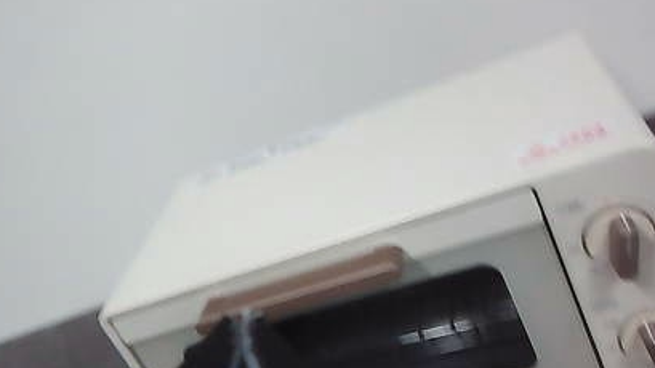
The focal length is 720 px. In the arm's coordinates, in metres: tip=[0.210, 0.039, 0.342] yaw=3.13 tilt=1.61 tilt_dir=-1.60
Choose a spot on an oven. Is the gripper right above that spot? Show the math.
Oven: at (444, 245)
Where the gripper would land: below the image
Gap right in the image ≈ 0.068 m
Gap up in the image ≈ 0.270 m
Image right, in the arm's axes = (cos(yaw), sin(yaw)) = (cos(3.13), sin(3.13)) = (-1.000, 0.012)
Image up, in the arm's axes = (-sin(yaw), cos(yaw)) = (-0.012, -1.000)
Move = gap right · image right + gap up · image up = 0.068 · (-1.000, 0.012) + 0.270 · (-0.012, -1.000) = (-0.071, -0.269) m
Goal = tip + move = (0.210, 0.039) + (-0.071, -0.269) = (0.139, -0.230) m
Length of the move = √((-0.071)² + (-0.269)²) = 0.278 m
Lined up (within 0.02 m)? 0.278 ≥ 0.02, so no
